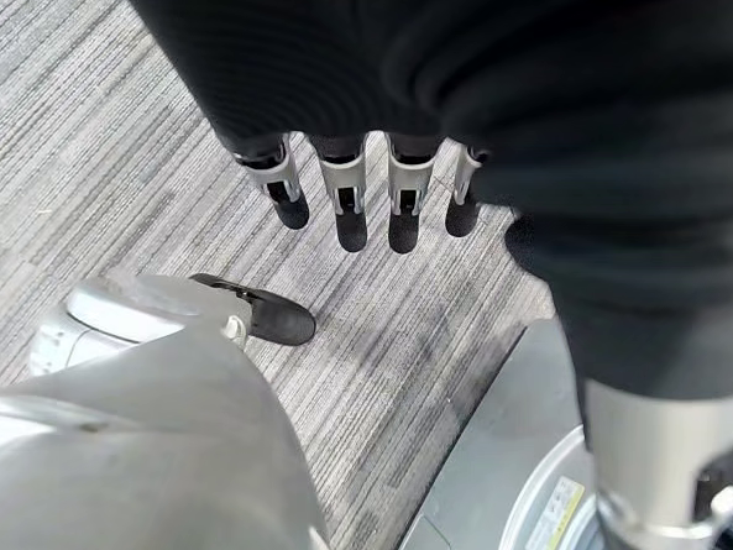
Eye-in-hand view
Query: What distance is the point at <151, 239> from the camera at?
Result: ~19.0in.
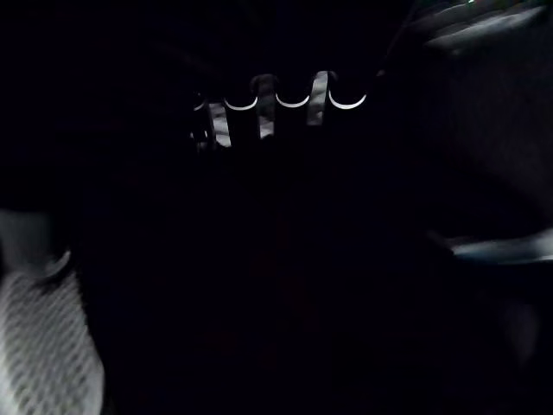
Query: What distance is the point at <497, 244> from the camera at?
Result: ~3.2in.
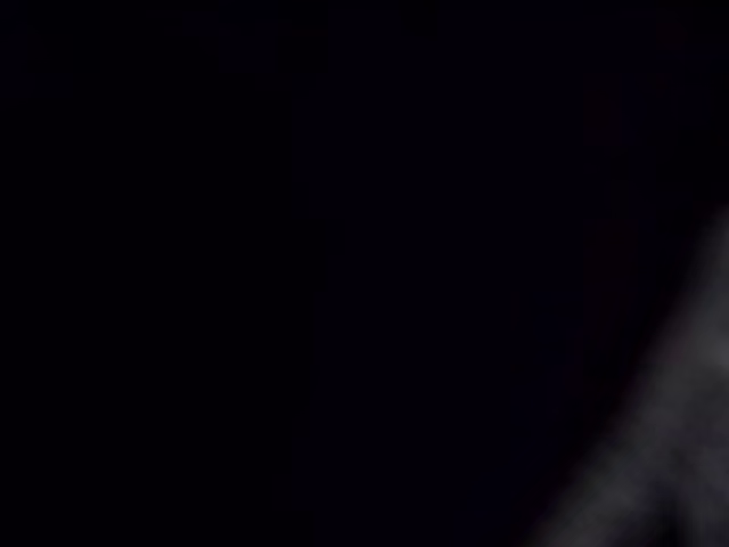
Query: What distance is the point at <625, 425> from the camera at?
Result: ~3.2in.
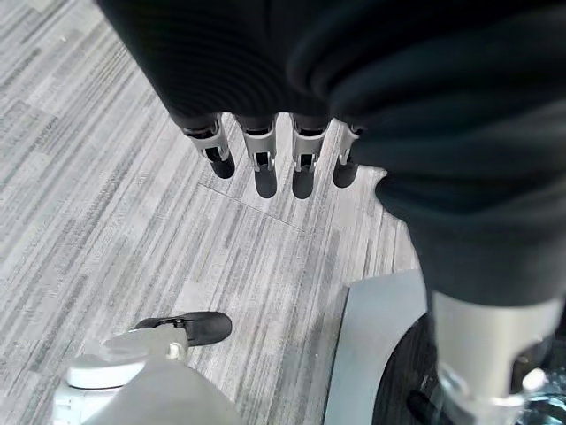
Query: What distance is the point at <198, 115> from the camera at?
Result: ~3.8in.
